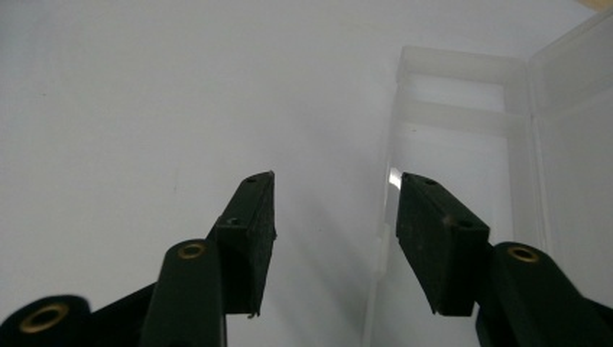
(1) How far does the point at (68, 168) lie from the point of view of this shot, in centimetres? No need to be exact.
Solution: 19 centimetres
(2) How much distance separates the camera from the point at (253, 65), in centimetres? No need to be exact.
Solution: 22 centimetres
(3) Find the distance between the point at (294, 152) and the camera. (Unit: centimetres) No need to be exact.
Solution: 19 centimetres
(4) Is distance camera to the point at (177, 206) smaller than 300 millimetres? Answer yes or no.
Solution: yes
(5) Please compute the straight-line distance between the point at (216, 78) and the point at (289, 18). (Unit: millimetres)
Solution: 77 millimetres
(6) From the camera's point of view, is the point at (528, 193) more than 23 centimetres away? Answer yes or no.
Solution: no
